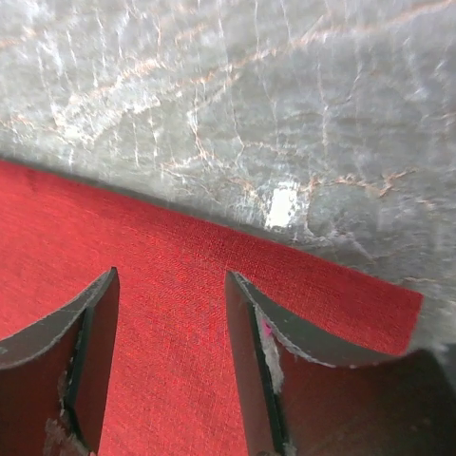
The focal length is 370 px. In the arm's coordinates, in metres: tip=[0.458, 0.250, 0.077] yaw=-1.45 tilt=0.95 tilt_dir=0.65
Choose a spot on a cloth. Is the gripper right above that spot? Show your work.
Cloth: pixel (10, 237)
Going straight down, the gripper lands at: (236, 260)
Error right in the image ≈ -0.219 m
Error up in the image ≈ -0.001 m
Image right, in the arm's axes = (cos(yaw), sin(yaw)) = (cos(-1.45), sin(-1.45)) = (0.121, -0.993)
Image up, in the arm's axes = (-sin(yaw), cos(yaw)) = (0.993, 0.121)
Move = error right × image right + error up × image up = -0.219 × (0.121, -0.993) + (-0.001) × (0.993, 0.121) = (-0.027, 0.217) m
Target = tip + move = (0.458, 0.250) + (-0.027, 0.217) = (0.431, 0.467) m
Length of the move = √((-0.027)² + 0.217²) = 0.219 m
Lined up (within 0.02 m)? 0.219 ≥ 0.02, so no
